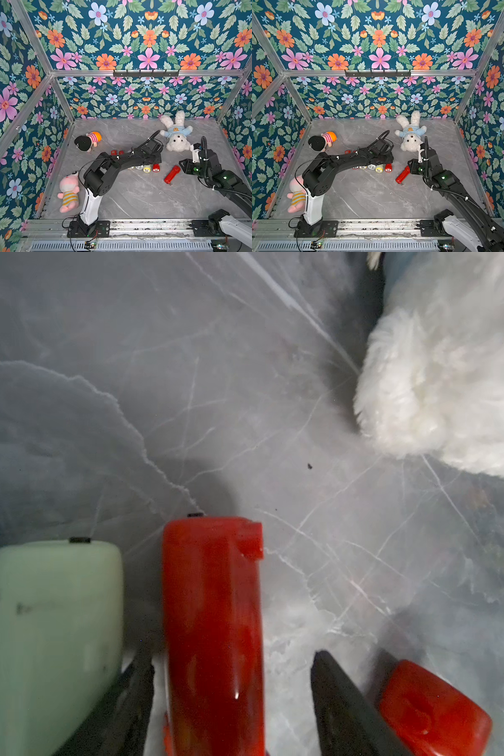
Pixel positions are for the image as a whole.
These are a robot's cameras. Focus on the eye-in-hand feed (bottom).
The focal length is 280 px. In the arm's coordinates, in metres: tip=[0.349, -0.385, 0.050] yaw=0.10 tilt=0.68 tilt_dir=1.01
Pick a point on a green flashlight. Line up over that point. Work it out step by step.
Green flashlight: at (45, 623)
Spot straight below the gripper: (239, 665)
Gap right in the image ~ -0.054 m
Gap up in the image ~ 0.022 m
Image right, in the arm's axes = (cos(yaw), sin(yaw)) = (cos(0.10), sin(0.10)) = (0.995, 0.100)
Image up, in the arm's axes = (-sin(yaw), cos(yaw)) = (-0.100, 0.995)
Move = gap right * image right + gap up * image up = -0.054 * (0.995, 0.100) + 0.022 * (-0.100, 0.995) = (-0.056, 0.016) m
Goal = tip + move = (0.349, -0.385) + (-0.056, 0.016) = (0.293, -0.369) m
Distance to move = sqrt((-0.056)**2 + 0.016**2) = 0.058 m
Lined up before moving (within 0.02 m)? 0.058 >= 0.02, so no
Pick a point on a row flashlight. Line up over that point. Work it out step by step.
Row flashlight: at (213, 601)
Spot straight below the gripper: (239, 665)
Gap right in the image ~ -0.011 m
Gap up in the image ~ 0.022 m
Image right, in the arm's axes = (cos(yaw), sin(yaw)) = (cos(0.10), sin(0.10)) = (0.995, 0.100)
Image up, in the arm's axes = (-sin(yaw), cos(yaw)) = (-0.100, 0.995)
Move = gap right * image right + gap up * image up = -0.011 * (0.995, 0.100) + 0.022 * (-0.100, 0.995) = (-0.013, 0.021) m
Goal = tip + move = (0.349, -0.385) + (-0.013, 0.021) = (0.336, -0.364) m
Distance to move = sqrt((-0.013)**2 + 0.021**2) = 0.025 m
Lined up before moving (within 0.02 m)? 0.025 >= 0.02, so no
